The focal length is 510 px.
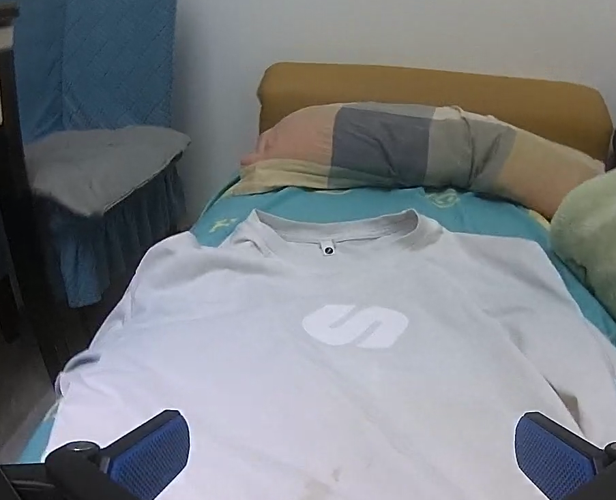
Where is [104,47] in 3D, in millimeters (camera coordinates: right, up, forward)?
(-512, 509, 1124)

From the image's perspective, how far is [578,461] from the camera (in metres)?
0.092

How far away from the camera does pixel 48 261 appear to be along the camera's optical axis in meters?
0.888

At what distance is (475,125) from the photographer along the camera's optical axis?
2.795 feet

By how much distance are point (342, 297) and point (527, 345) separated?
0.191 metres

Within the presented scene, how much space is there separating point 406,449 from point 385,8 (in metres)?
1.121

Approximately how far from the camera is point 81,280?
36.67 inches

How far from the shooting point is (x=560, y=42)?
1087 mm

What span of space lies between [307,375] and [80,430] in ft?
0.620

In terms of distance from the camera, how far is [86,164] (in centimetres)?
91.3

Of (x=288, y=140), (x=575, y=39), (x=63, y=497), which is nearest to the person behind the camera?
(x=63, y=497)

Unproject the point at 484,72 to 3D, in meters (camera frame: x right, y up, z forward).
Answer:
(0.429, 0.452, 1.162)

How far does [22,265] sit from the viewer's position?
0.836 metres

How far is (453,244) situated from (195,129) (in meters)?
0.957

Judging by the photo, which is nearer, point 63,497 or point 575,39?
point 63,497

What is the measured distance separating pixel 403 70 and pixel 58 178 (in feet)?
2.600

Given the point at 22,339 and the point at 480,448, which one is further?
the point at 22,339

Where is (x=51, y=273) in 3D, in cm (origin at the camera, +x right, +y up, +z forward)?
(-50.0, -3.6, 90.0)

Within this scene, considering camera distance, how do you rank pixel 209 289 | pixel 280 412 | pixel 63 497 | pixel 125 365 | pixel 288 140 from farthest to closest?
pixel 288 140
pixel 209 289
pixel 125 365
pixel 280 412
pixel 63 497

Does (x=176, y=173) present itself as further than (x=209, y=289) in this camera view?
Yes

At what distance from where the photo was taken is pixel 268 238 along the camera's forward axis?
0.599 metres

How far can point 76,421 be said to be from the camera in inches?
14.06

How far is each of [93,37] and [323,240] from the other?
35.95 inches
